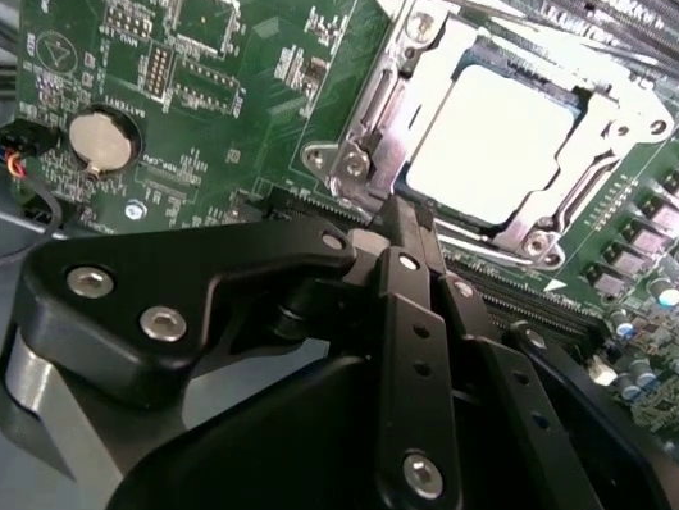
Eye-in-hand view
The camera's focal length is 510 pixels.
Prompt: From the camera's point of view, is the cpu cover at pixel column 388, row 99 more than 9.5 inches away? Format: JSON
Response: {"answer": false}

Prompt: From the camera's point of view, is the coin battery at pixel column 104, row 140 more than 15 inches away? Format: JSON
Response: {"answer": false}

Prompt: From the camera's point of view, is the point at column 589, row 214 more than 10 inches away? Format: JSON
Response: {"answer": false}

Prompt: From the camera's point of view, is the point at column 601, row 262 more than 5.2 inches away? Format: JSON
Response: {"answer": true}

Prompt: From the camera's point of view, is the point at column 205, row 345 more than 2.1 inches away? Format: JSON
Response: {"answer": true}

Prompt: From the camera's point of view, is the point at column 200, row 112 more than 20 inches away? Format: JSON
Response: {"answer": false}

